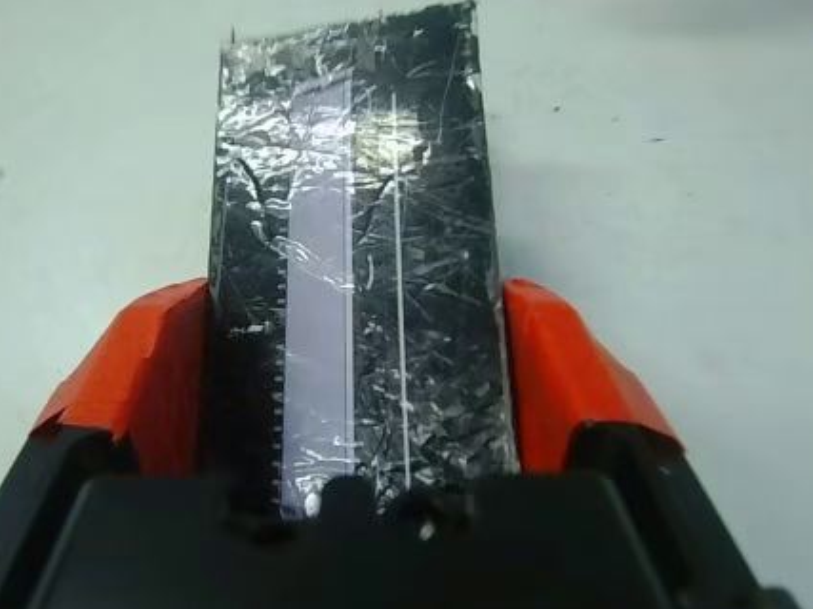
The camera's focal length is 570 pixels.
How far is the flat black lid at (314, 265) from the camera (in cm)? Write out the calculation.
Real size: about 6.0 cm
Edges: (208, 276), (495, 249)
Apparent size = sqrt((495 - 208)^2 + (276 - 249)^2) = 288 px
Distance = focal length * real size / apparent size = 570 * 6.0 / 288 = 11.9 cm
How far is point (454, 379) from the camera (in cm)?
10.7
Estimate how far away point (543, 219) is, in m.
0.160
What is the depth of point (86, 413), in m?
0.081
